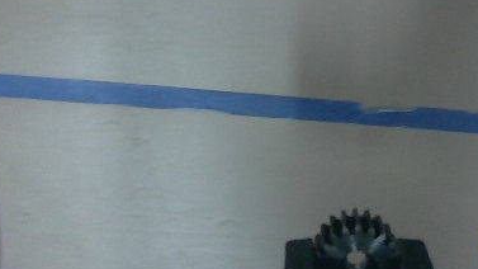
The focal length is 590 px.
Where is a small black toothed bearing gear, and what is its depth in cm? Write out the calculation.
Pixel: (358, 248)
Edges: (316, 260), (399, 257)
Size in the image = √((399 − 316)² + (260 − 257)²) = 83 px
Real size ≈ 2.1 cm
Depth = focal length × real size / size in the image = 590 × 2.1 / 83 = 14.9 cm
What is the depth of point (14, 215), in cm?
26.7
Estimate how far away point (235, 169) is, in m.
0.263
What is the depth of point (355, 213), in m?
0.158
